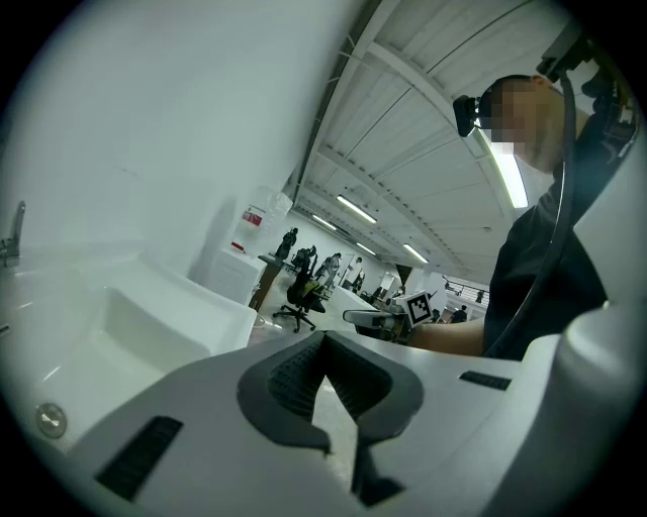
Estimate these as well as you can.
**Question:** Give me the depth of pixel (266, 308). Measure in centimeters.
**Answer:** About 227.2 cm.

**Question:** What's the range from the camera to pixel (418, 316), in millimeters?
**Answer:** About 286 mm.

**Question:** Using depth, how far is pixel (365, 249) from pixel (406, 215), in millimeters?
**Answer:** About 2289 mm.

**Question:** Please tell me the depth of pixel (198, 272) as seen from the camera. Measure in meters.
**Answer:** About 0.968 m.

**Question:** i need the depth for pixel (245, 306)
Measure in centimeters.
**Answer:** About 48.7 cm.

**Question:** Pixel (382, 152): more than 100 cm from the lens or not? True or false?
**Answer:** True.

